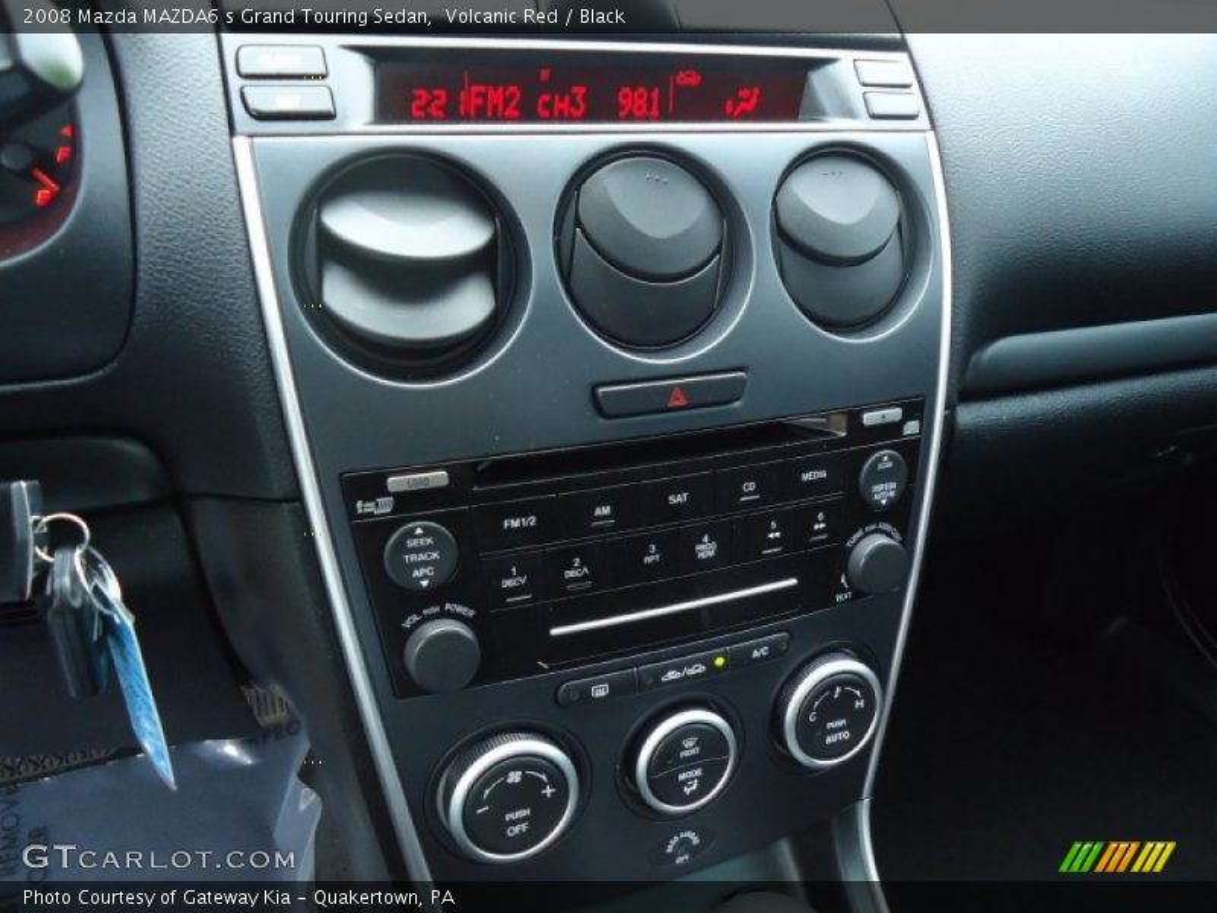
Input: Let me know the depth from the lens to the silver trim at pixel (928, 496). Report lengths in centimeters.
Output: 73.9cm
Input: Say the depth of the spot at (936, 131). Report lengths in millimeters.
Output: 704mm
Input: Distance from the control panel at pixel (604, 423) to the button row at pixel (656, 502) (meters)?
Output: 0.044m
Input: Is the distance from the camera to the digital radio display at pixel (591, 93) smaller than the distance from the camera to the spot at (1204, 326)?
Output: Yes
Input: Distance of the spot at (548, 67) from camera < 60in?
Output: Yes
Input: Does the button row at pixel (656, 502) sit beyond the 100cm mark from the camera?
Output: No
